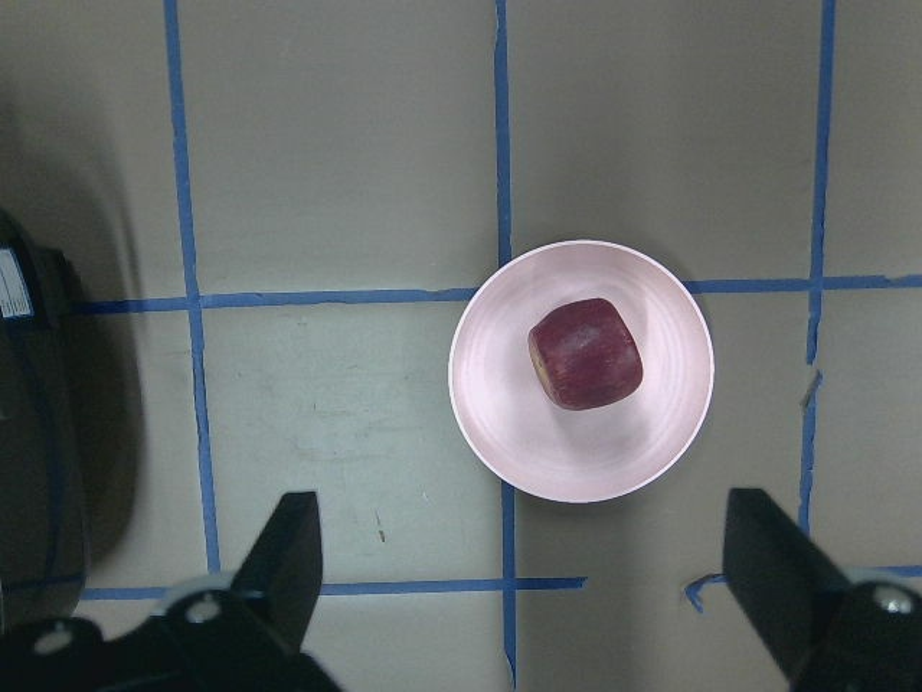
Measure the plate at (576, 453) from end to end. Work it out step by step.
Physical size ≈ 19.6 cm
Opposite edges: (448, 371), (713, 371)
Size in pixels = 713 - 448 = 265 px
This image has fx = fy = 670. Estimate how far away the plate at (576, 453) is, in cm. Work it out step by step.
Distance from the camera = focal length × physical size / size in pixels = 670 × 19.6 / 265 = 49.6 cm
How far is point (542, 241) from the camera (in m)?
0.509
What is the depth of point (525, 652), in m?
0.556
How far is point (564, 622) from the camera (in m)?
0.553
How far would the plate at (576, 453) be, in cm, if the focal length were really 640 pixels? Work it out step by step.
Distance from the camera = focal length × physical size / size in pixels = 640 × 19.6 / 265 = 47.3 cm
